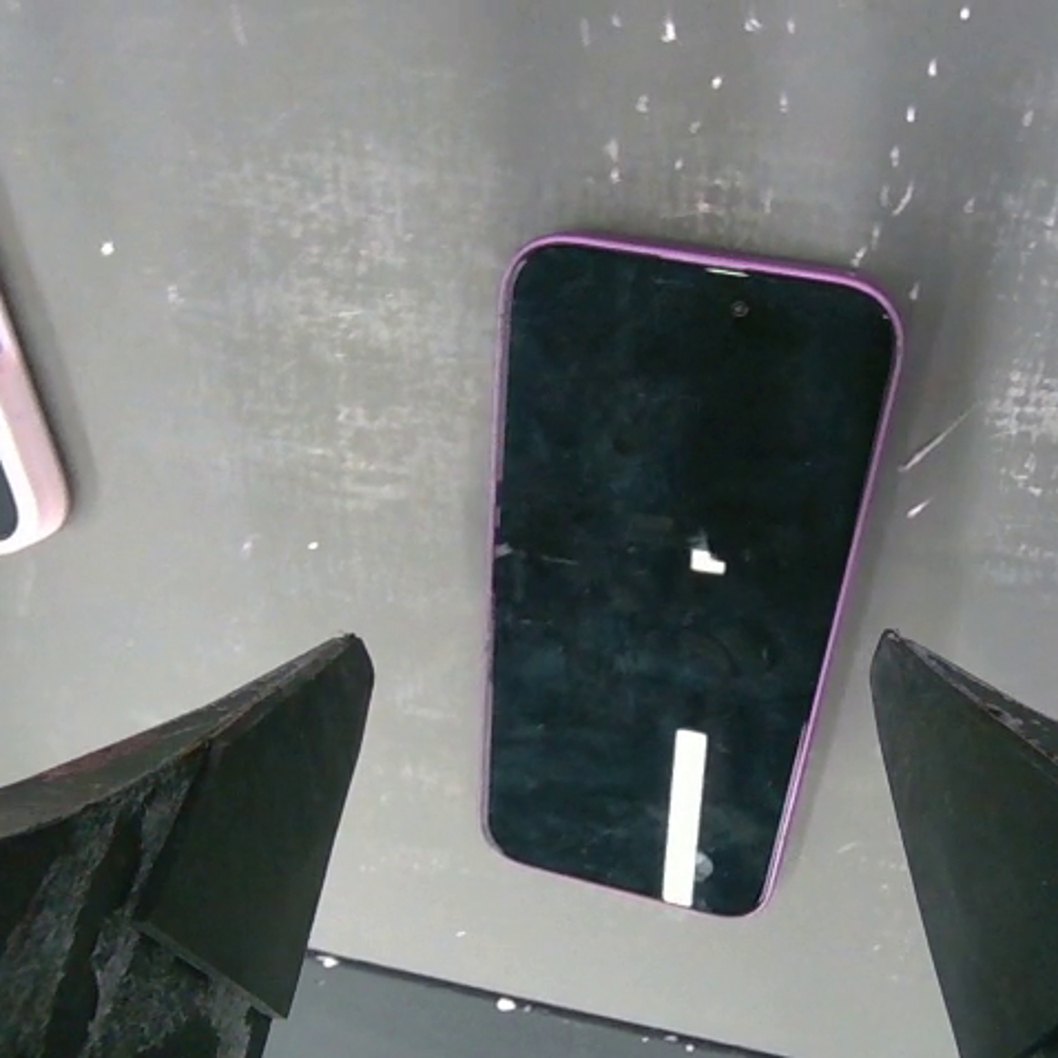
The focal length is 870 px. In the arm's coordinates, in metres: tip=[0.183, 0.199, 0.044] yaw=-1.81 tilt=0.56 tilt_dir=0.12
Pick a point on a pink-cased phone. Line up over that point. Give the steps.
Pink-cased phone: at (1, 377)
Spot straight below the gripper: (648, 597)
Gap right in the image ≈ -0.139 m
Gap up in the image ≈ 0.039 m
Image right, in the arm's axes = (cos(yaw), sin(yaw)) = (cos(-1.81), sin(-1.81)) = (-0.237, -0.972)
Image up, in the arm's axes = (-sin(yaw), cos(yaw)) = (0.972, -0.237)
Move = gap right × image right + gap up × image up = -0.139 × (-0.237, -0.972) + 0.039 × (0.972, -0.237) = (0.071, 0.126) m
Goal = tip + move = (0.183, 0.199) + (0.071, 0.126) = (0.254, 0.325) m
Length of the move = √(0.071² + 0.126²) = 0.145 m
Lined up before the move (within 0.02 m)? 0.145 ≥ 0.02, so no
